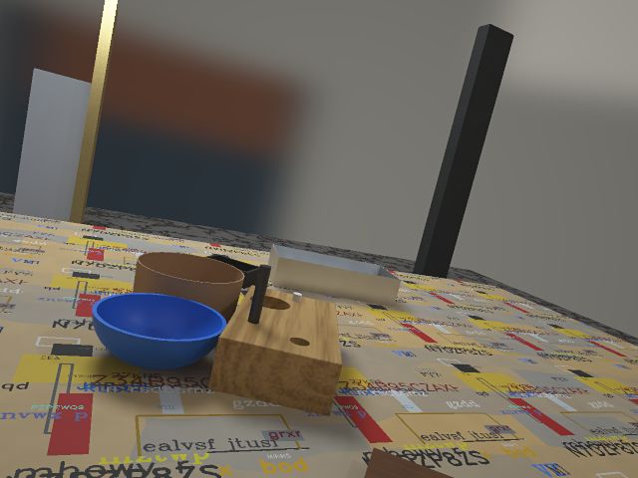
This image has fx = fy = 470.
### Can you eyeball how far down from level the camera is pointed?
8°

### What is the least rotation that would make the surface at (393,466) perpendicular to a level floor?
90°

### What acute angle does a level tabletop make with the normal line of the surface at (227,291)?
2°

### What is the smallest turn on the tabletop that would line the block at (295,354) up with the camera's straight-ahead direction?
2°

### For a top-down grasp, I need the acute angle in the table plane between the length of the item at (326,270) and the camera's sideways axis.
12°

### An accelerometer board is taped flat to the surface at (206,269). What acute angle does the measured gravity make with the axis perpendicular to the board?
88°

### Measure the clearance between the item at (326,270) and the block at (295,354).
16.6 centimeters

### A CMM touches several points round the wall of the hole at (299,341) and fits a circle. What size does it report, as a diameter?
1.5 centimeters

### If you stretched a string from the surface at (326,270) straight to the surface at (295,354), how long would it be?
33.3 centimeters

